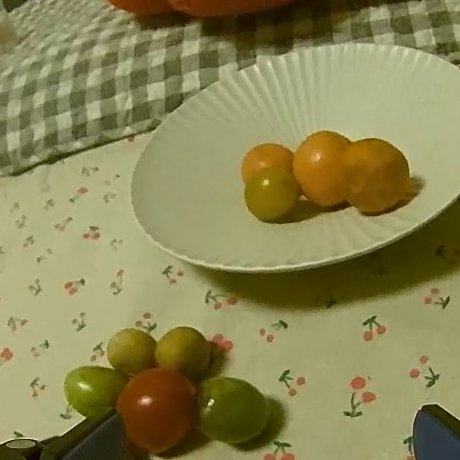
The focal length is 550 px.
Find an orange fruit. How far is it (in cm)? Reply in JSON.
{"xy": [320, 156], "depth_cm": 28.6}
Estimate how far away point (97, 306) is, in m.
0.319
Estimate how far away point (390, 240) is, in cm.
23.1
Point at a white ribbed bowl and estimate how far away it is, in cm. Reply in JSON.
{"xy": [414, 100], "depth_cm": 31.9}
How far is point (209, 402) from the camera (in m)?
0.217
